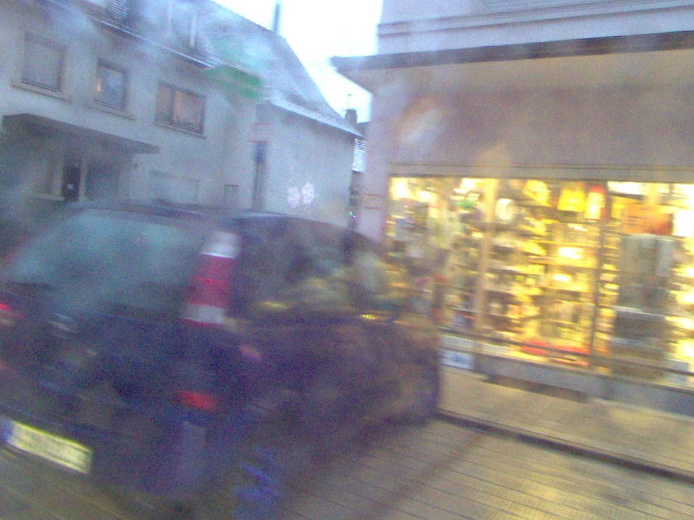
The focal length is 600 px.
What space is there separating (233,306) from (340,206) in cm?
2153

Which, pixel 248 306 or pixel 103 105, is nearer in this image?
pixel 248 306

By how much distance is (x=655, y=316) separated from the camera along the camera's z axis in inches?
267

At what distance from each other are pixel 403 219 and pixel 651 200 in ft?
10.2

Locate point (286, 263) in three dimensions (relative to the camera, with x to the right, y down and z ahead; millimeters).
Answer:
(-309, 19, 3075)

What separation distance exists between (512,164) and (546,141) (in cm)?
49

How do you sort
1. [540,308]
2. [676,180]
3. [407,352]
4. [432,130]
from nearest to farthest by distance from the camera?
1. [407,352]
2. [676,180]
3. [432,130]
4. [540,308]

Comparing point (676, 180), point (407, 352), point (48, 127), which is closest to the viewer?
point (407, 352)

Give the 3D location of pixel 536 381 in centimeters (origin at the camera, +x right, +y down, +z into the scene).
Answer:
(228, 141, 714)

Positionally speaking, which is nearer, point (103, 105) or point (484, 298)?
point (484, 298)

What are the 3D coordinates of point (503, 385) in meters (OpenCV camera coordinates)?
(1.88, 1.44, 7.13)

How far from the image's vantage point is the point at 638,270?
6959 mm

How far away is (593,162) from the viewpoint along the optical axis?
23.0 ft

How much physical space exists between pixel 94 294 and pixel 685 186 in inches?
250

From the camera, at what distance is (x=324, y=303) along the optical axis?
320cm

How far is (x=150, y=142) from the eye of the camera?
18.4 metres

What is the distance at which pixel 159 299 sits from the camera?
3123 mm

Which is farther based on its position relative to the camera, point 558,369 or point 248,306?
point 558,369

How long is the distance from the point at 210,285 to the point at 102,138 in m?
14.7

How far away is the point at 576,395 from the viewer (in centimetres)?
681

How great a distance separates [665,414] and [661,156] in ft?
8.96

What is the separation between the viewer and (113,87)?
17.6 metres

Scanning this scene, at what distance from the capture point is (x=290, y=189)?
71.1 ft
